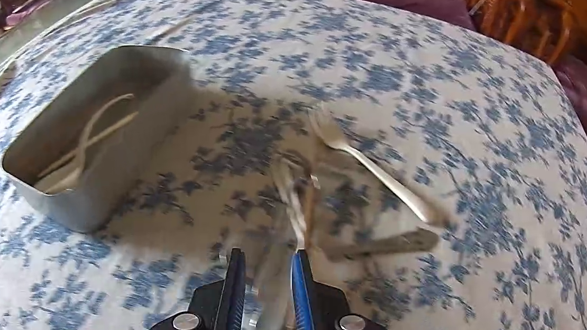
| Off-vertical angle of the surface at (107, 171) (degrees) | 1 |
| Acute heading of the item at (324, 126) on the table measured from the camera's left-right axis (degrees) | 53 |
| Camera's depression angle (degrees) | 48 |
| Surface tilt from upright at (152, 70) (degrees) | 9 |
